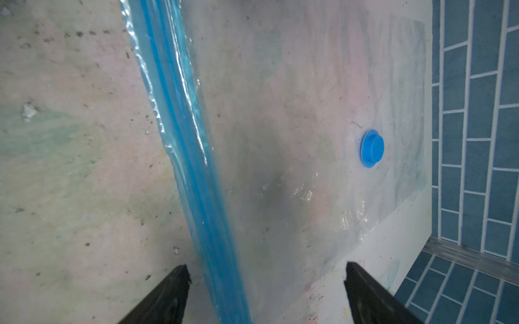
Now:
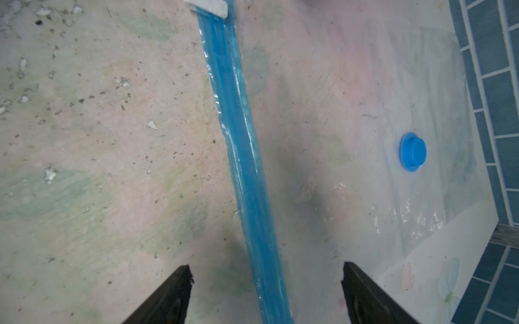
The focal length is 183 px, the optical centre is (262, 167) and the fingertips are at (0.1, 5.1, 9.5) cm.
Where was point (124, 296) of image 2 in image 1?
[102, 260]
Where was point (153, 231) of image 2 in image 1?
[143, 197]
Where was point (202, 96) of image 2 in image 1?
[214, 66]
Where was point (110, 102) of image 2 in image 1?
[114, 45]
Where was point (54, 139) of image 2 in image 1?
[40, 71]
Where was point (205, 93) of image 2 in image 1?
[217, 63]
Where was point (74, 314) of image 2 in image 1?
[40, 274]
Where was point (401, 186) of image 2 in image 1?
[358, 180]
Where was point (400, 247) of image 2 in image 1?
[353, 237]
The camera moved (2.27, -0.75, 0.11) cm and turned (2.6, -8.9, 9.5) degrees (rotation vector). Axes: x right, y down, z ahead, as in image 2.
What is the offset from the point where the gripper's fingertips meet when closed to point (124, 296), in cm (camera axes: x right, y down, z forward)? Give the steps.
Same point in image 1: (102, 260)
Lens distortion: small
Corrected for the turn = (102, 260) rotated by (-2.6, 8.9, -9.5) degrees = (159, 281)
Disparity in x = 159 - 124 = 35 px
Pixels from centre = 159 - 262 = -103 px
Depth = (focal length · move right - pixels from centre · move ahead) / disparity = (183 · 2.27 - (-103) · 0.11) / 35 = (415.41 - (-11.33)) / 35 = 426.74 / 35 = 12.2 cm
Right of the camera ≈ -9.2 cm
Down from the camera ≈ 8.0 cm
Offset = (right, down, depth) - fingertips = (-9.2, 8.0, 12.2) - (0.1, 5.1, 9.5) = (-9.3, 2.9, 2.7) cm
Is that point where the fingertips would close? no
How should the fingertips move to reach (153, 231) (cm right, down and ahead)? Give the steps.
Same point in image 1: (143, 197)
Lens distortion: small
Corrected for the turn = (143, 197) rotated by (-2.6, 8.9, -9.5) degrees = (185, 219)
Disparity in x = 185 - 153 = 32 px
Pixels from centre = 185 - 262 = -77 px
Depth = (focal length · move right - pixels from centre · move ahead) / disparity = (183 · 2.27 - (-77) · 0.11) / 32 = (415.41 - (-8.47)) / 32 = 423.88 / 32 = 13.2 cm
Right of the camera ≈ -7.9 cm
Down from the camera ≈ 4.3 cm
Offset = (right, down, depth) - fingertips = (-7.9, 4.3, 13.2) - (0.1, 5.1, 9.5) = (-8.0, -0.8, 3.7) cm
Is that point where the fingertips would close? no
